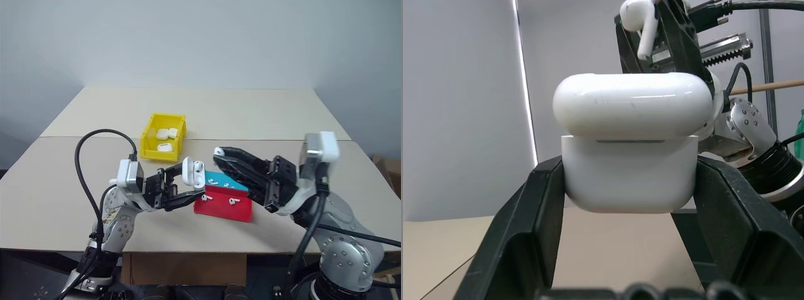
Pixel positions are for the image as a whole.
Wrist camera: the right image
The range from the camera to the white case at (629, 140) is 85 mm.
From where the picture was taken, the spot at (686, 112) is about 73 mm away.
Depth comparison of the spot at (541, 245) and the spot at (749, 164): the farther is the spot at (749, 164).
